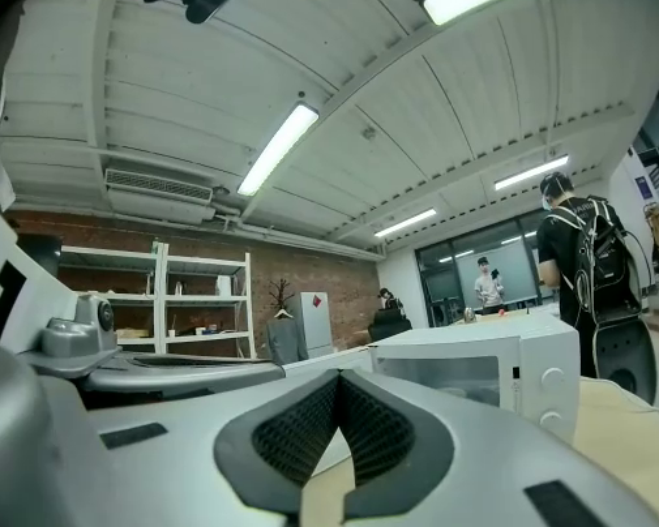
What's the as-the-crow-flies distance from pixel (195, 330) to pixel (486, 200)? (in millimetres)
Approximately 5233 mm

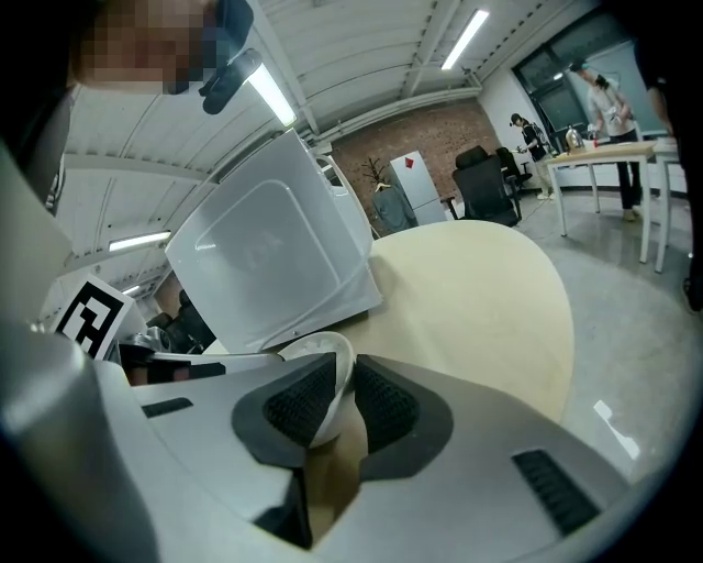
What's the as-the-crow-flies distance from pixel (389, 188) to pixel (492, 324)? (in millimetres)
Approximately 2717 mm

